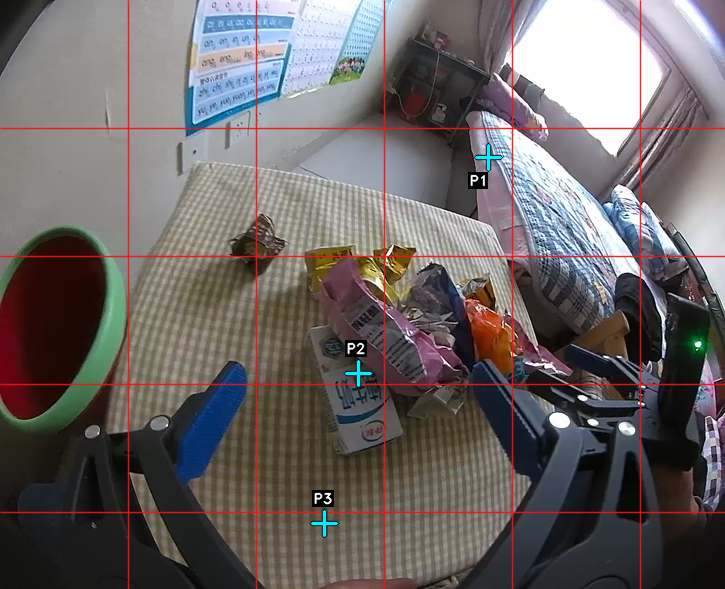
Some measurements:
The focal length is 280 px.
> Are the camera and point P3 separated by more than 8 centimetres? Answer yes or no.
Yes.
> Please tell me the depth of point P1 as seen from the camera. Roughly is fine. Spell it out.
Ninety-one centimetres.
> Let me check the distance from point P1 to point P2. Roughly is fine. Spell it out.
One hundred one centimetres.
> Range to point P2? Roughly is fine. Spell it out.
Twenty-two centimetres.
